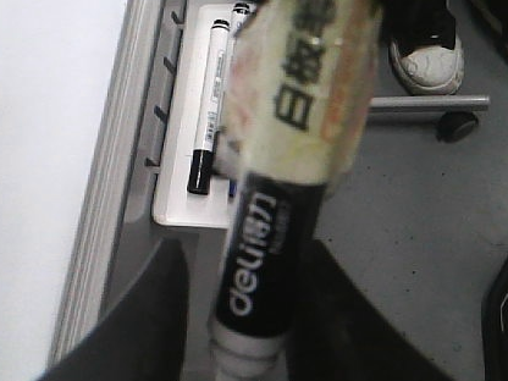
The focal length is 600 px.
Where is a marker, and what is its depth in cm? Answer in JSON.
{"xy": [203, 159], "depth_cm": 43.9}
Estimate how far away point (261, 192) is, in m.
0.10
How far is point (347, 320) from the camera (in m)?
0.08
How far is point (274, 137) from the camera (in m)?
0.10
